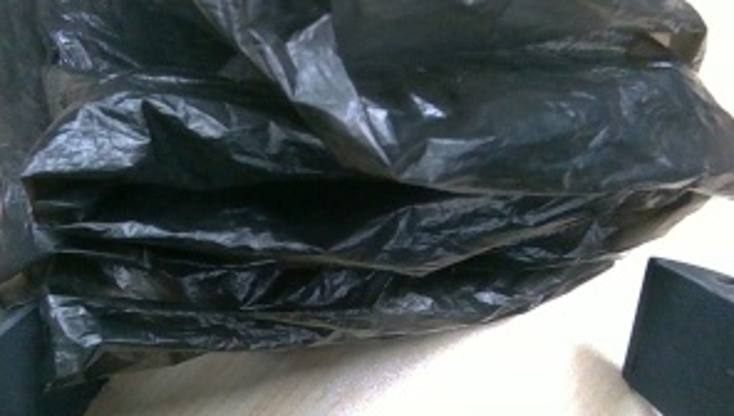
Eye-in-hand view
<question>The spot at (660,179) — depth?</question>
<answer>The distance from the camera to the spot at (660,179) comes out to 7.3 cm.</answer>
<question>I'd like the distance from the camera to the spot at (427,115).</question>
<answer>The distance from the camera to the spot at (427,115) comes out to 6.4 cm.</answer>
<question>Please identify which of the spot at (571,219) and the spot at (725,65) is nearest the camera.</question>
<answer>Checking the spot at (571,219) against the spot at (725,65), the one with less depth is the spot at (571,219).</answer>
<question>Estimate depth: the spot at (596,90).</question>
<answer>Relative to the camera, the spot at (596,90) sits at a depth of 7.1 cm.</answer>
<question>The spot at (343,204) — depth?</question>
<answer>From where the picture was taken, the spot at (343,204) is about 7.6 cm away.</answer>
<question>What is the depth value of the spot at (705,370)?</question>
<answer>The range from the camera to the spot at (705,370) is 7.9 cm.</answer>
